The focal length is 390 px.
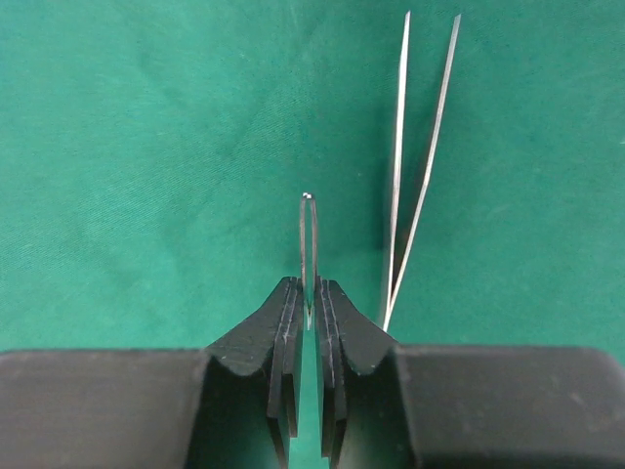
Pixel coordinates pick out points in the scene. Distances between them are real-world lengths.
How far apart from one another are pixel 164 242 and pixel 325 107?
0.08 metres

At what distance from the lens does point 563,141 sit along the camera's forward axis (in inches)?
5.79

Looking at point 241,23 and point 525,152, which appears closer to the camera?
point 241,23

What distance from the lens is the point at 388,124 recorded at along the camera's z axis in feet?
0.46

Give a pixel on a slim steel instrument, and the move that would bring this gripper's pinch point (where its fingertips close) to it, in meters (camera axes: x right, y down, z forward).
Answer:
(308, 234), offset (0.002, -0.018, 0.008)

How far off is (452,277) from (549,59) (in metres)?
0.09

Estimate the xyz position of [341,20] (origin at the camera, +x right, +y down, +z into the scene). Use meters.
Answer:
(0.010, -0.069, 0.123)

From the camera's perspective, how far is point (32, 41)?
0.12 m

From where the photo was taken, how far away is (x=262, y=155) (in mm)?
141

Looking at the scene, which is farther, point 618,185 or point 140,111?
point 618,185

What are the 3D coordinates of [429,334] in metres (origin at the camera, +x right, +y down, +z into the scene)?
(0.058, 0.050, 0.187)

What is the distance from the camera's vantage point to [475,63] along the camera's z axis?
0.433 feet

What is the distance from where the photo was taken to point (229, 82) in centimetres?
12.9

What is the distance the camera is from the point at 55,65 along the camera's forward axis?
0.12 m

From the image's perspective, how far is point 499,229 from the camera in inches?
6.41

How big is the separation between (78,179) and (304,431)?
6.70 inches

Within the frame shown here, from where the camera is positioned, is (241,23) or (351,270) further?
(351,270)

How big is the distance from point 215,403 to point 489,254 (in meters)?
0.16
